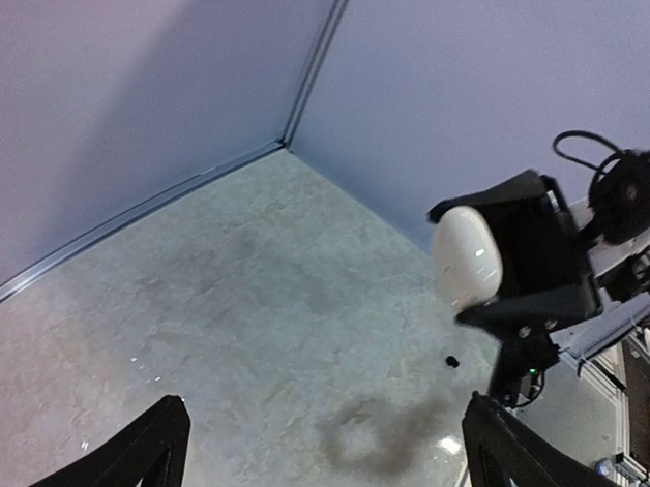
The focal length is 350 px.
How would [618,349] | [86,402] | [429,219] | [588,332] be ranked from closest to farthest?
[429,219] < [86,402] < [588,332] < [618,349]

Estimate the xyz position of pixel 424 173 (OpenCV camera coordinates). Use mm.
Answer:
(233, -164, 791)

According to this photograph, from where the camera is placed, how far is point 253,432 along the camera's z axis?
0.42 m

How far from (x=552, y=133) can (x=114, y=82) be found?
0.78 metres

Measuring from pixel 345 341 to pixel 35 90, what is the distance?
581 millimetres

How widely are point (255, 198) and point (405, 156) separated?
358 mm

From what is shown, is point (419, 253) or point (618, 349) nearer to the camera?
point (419, 253)

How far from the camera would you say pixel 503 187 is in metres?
0.19

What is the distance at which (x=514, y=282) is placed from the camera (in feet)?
0.71

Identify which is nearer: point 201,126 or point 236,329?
point 236,329

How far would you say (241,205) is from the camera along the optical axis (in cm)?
69.6

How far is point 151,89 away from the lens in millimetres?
458

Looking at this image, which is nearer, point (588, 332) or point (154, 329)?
point (154, 329)

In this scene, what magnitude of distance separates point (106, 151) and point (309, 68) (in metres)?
0.53

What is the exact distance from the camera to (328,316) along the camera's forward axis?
0.59 metres

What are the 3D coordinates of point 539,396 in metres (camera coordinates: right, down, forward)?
(0.478, 0.342, 0.635)

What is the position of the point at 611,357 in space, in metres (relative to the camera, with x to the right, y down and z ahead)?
(0.930, 0.373, 0.844)

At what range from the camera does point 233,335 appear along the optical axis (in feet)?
1.66

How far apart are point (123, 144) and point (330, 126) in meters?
0.53

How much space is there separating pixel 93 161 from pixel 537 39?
0.81 m

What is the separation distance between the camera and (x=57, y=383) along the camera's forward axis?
0.35 m

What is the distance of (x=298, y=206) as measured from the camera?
758 mm

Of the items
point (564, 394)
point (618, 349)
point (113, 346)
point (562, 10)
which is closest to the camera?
point (113, 346)
